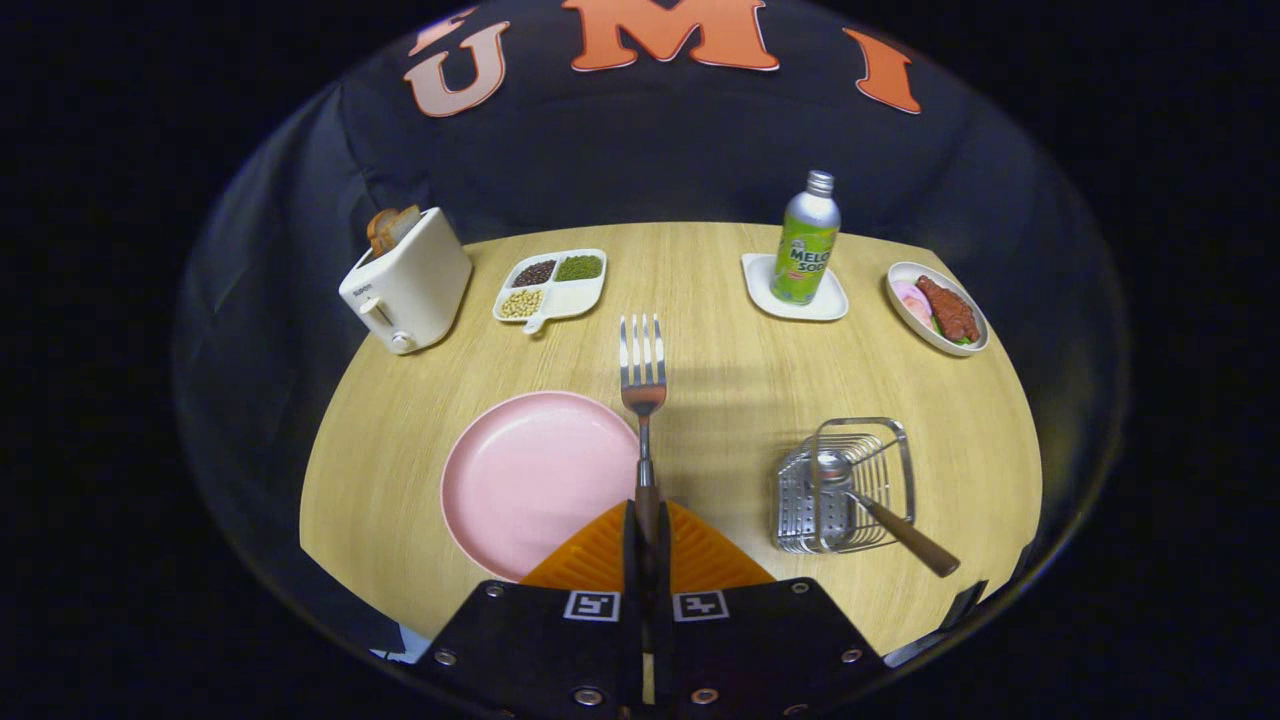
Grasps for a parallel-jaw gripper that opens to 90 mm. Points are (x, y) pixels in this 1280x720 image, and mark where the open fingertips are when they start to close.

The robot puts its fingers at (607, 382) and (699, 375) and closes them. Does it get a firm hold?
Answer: Yes

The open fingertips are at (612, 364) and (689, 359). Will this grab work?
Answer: Yes

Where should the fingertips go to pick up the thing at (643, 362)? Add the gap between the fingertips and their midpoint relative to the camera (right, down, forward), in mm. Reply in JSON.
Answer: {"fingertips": [[621, 367], [680, 359]], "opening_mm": 41, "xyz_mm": [2, -8, 224]}

